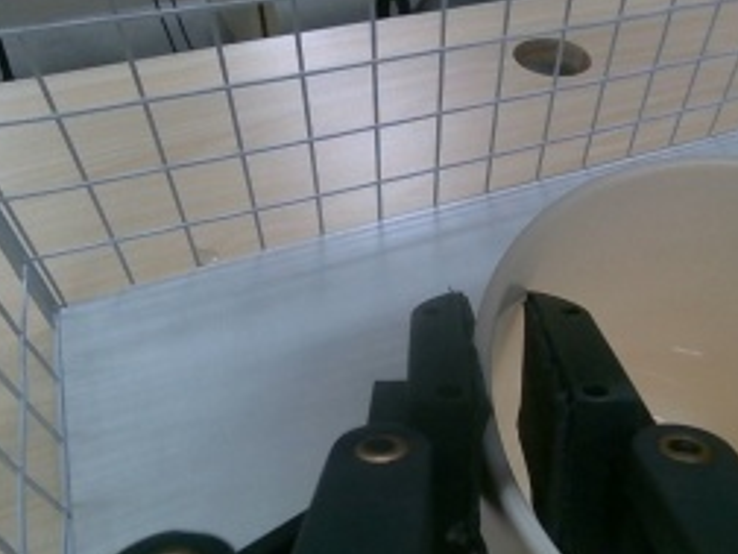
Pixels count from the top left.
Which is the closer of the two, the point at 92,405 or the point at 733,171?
point at 733,171

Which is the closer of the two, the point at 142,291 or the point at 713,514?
point at 713,514

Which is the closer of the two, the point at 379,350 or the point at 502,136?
point at 379,350

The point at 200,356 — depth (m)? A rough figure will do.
0.23

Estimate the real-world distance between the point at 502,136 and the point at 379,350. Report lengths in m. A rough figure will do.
0.16

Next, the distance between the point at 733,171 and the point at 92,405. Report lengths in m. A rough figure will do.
0.20

